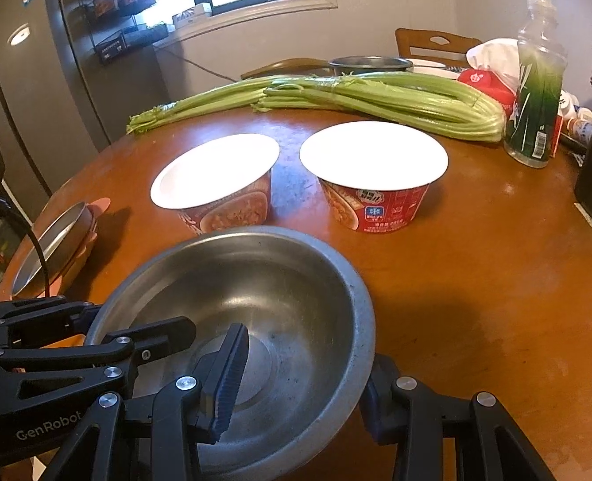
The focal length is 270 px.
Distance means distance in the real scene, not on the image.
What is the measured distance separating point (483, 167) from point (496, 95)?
0.478 ft

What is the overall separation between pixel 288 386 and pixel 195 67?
1.504 meters

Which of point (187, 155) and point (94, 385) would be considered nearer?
point (94, 385)

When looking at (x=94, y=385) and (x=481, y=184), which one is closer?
(x=94, y=385)

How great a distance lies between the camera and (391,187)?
0.489 ft

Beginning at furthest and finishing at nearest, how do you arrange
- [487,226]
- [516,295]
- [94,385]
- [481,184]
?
[481,184] > [487,226] > [516,295] > [94,385]

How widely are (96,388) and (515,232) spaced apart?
280 millimetres

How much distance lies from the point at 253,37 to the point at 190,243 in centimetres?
134.4

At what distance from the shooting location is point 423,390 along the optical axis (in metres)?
0.069

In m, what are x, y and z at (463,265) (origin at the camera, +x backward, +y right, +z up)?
(-0.164, 0.117, -0.016)

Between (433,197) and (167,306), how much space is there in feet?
0.741

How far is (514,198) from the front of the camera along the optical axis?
204 millimetres

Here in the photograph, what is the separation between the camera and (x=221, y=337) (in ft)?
0.498

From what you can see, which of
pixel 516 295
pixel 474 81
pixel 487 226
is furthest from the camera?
pixel 474 81

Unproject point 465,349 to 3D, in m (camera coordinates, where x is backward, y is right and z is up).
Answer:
(-0.124, 0.097, -0.060)

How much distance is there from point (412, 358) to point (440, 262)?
0.243 ft

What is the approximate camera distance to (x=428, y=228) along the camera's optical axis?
19.4 centimetres

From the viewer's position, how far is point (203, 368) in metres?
0.084

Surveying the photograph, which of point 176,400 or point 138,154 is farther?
point 138,154

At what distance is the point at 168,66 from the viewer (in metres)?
1.110

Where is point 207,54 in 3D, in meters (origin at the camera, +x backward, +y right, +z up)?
(-1.099, -0.447, 0.952)

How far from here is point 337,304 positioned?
0.387 ft

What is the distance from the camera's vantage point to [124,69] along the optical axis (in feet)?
2.731
